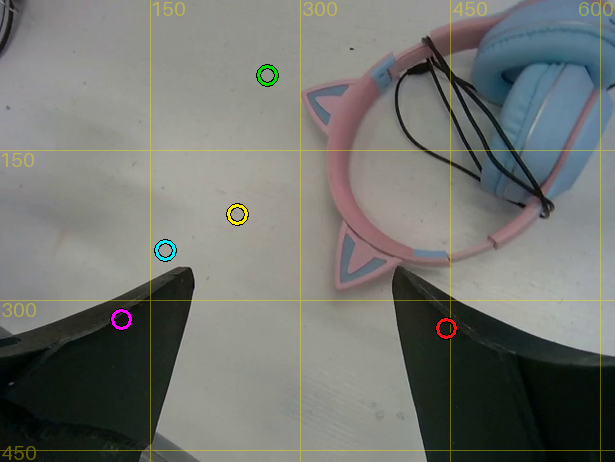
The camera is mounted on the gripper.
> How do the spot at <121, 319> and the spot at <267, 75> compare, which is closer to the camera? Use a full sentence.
Depth-wise, of the spot at <121, 319> and the spot at <267, 75>, the nearer is the spot at <121, 319>.
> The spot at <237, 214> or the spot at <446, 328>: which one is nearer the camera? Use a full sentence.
In the depth comparison of the spot at <237, 214> and the spot at <446, 328>, the closer one is the spot at <446, 328>.
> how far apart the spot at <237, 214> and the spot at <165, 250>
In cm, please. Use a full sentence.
A straight line from the spot at <237, 214> to the spot at <165, 250> would be 7.6 cm long.
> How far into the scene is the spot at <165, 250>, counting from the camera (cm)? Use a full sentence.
The spot at <165, 250> sits 34.4 cm from the camera.
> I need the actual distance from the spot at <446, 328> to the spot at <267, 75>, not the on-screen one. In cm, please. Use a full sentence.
The spot at <267, 75> lies at a distance from the spot at <446, 328> of about 31.8 cm.
